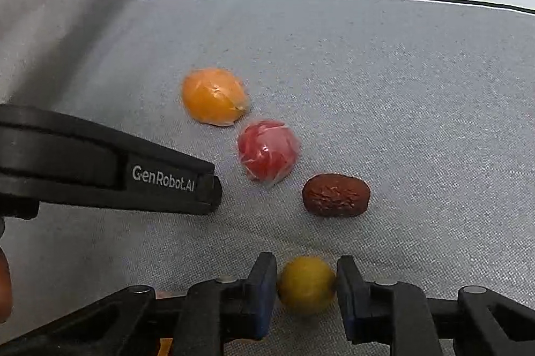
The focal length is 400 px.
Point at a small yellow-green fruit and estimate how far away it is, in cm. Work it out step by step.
Pixel: (306, 285)
Endpoints: (306, 256), (306, 316)
Apparent size = 316 - 256 = 60 px
Physical size ≈ 2.2 cm
Distance from the camera = focal length × physical size / apparent size = 400 × 2.2 / 60 = 14.7 cm
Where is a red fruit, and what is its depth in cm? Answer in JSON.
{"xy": [267, 150], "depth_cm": 20.0}
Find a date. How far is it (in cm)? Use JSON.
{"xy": [336, 194], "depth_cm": 18.9}
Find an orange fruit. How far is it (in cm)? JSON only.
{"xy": [215, 97], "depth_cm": 22.8}
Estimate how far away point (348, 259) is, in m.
0.137
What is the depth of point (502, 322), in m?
0.078
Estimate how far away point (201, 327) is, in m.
0.075
